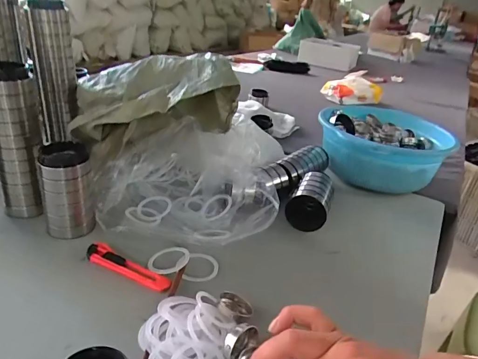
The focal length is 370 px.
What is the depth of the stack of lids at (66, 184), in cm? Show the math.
Opposite edges: (61, 142), (70, 239)
Physical size across the line of sight: about 14.5 cm
Apparent size = sqrt((70 - 61)^2 + (239 - 142)^2) = 97 px
Distance from the camera = focal length * physical size / apparent size = 370 * 14.5 / 97 = 55.3 cm
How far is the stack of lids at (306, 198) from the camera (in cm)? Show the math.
Opposite edges: (309, 172), (309, 232)
Physical size across the line of sight: about 10.5 cm
Apparent size = 232 - 172 = 60 px
Distance from the camera = focal length * physical size / apparent size = 370 * 10.5 / 60 = 64.8 cm
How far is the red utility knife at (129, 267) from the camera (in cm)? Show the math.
Opposite edges: (87, 248), (170, 286)
Physical size across the line of sight: about 12.4 cm
Apparent size = sqrt((170 - 87)^2 + (286 - 248)^2) = 91 px
Distance from the camera = focal length * physical size / apparent size = 370 * 12.4 / 91 = 50.4 cm
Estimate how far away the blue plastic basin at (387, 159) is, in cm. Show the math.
Opposite edges: (318, 121), (459, 142)
Physical size across the line of sight: about 32.2 cm
Apparent size = sqrt((459 - 318)^2 + (142 - 121)^2) = 143 px
Distance from the camera = focal length * physical size / apparent size = 370 * 32.2 / 143 = 83.3 cm
